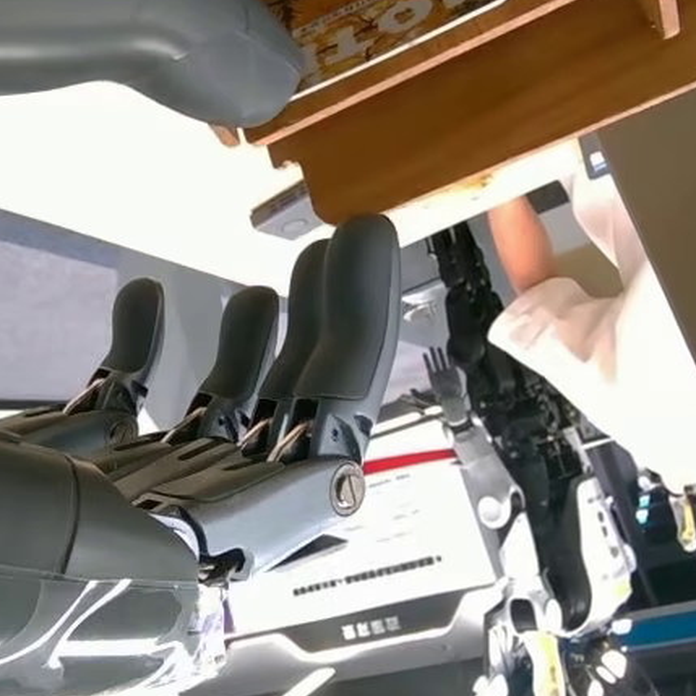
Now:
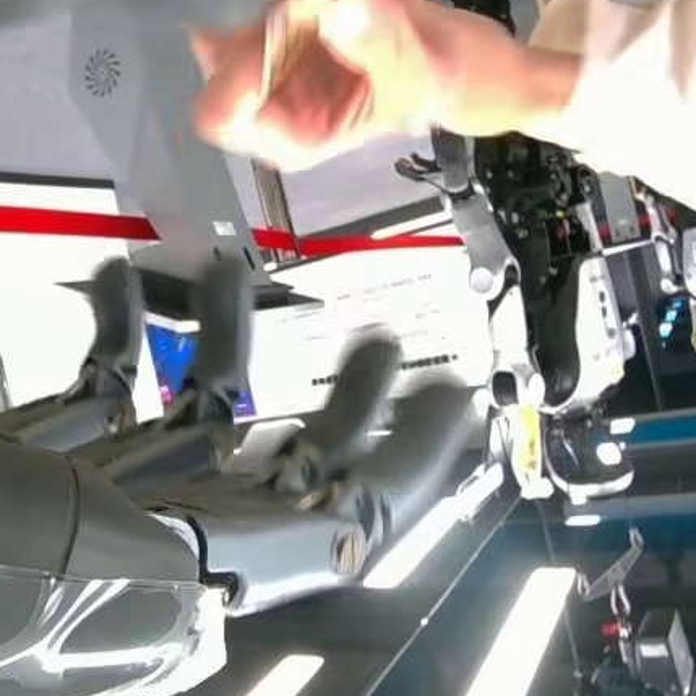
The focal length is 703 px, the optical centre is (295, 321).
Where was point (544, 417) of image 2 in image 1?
[561, 641]
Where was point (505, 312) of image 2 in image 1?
[515, 539]
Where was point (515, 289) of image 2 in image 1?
[521, 516]
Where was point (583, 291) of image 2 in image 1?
[582, 511]
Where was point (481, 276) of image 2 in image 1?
[489, 505]
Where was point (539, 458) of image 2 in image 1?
[561, 685]
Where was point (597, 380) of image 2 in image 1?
[609, 600]
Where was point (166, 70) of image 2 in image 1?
[204, 339]
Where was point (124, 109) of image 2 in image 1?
[165, 373]
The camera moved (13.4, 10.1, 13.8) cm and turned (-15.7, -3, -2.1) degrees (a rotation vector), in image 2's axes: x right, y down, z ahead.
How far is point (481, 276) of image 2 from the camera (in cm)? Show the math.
In image 1: (489, 505)
Lens distortion: small
Without the rotation = (489, 505) rotated by (15.7, 3, 2.1) degrees = (519, 317)
Disparity in y = 317 − 276 = 41 px
Pixels from centre = 317 − 321 = -4 px
Depth = (focal length × move down − pixels from centre × move ahead) ÷ disparity = (703 × 10.1 − (-4) × 13.8) ÷ 41 = (7100.3 − (-55.2)) ÷ 41 = 7155.5 ÷ 41 = 174.5 cm
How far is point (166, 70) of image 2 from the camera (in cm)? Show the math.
In image 1: (204, 339)
Lens distortion: small
Without the rotation = (204, 339) rotated by (15.7, 3, 2.1) degrees = (242, 140)
Disparity in x = 242 − 166 = 76 px
Pixels from centre = 242 − 295 = -53 px
Depth = (focal length × move right − pixels from centre × move ahead) ÷ disparity = (703 × 13.4 − (-53) × 13.8) ÷ 76 = (9420.2 − (-731.4)) ÷ 76 = 10151.6 ÷ 76 = 133.6 cm
